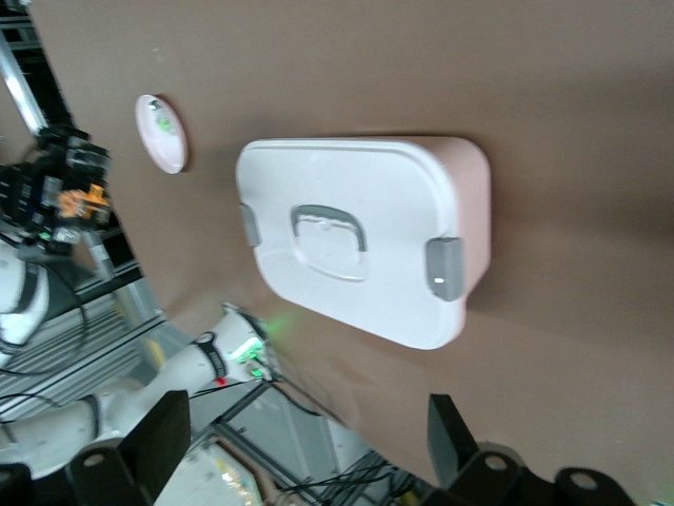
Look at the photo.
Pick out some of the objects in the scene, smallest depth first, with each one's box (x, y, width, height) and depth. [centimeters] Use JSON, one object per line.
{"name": "white plastic storage box", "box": [237, 137, 254, 212], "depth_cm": 43.0}
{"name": "white oval dish", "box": [135, 95, 52, 79], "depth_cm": 95.5}

